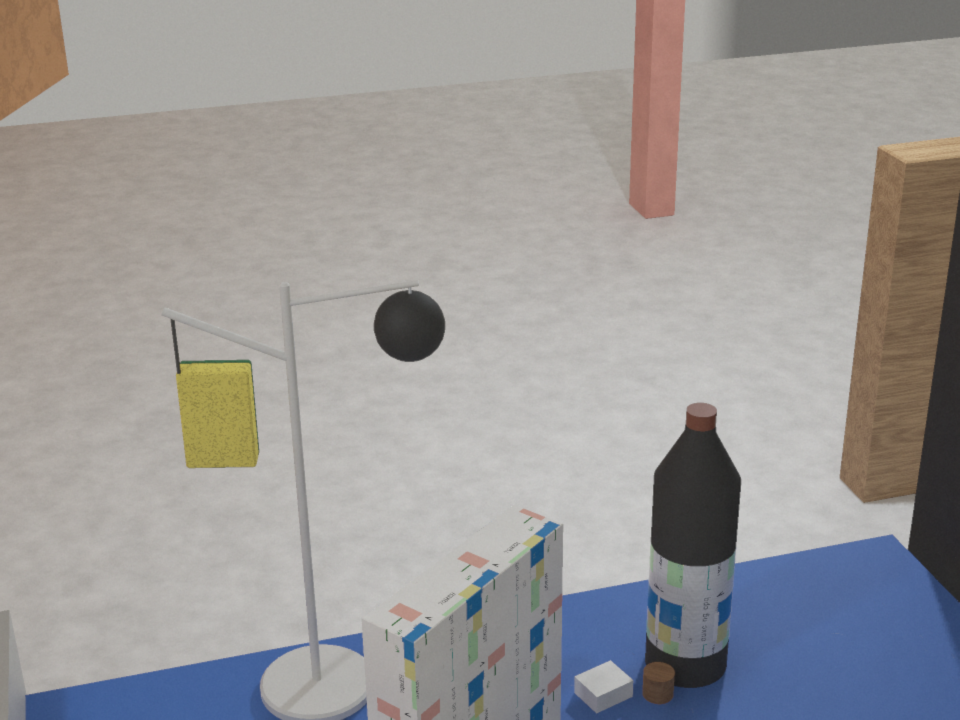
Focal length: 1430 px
Are the camera and the ball near (409, 326) separated by more than 3 meters? (yes/no)
No.
How far from the ball near (409, 326) is the bottle near (693, 553)?
Straight line: 0.38 meters.
Between the block near (603, 686) and the cylinder near (658, 683), what's the distance?
Straight line: 0.06 meters.
Give the 3D distance separating pixel (737, 610) and pixel (544, 246).
That's roughly 2.67 meters.
how far is pixel (548, 657) from pixel (613, 163) in real life
It's about 3.68 meters.
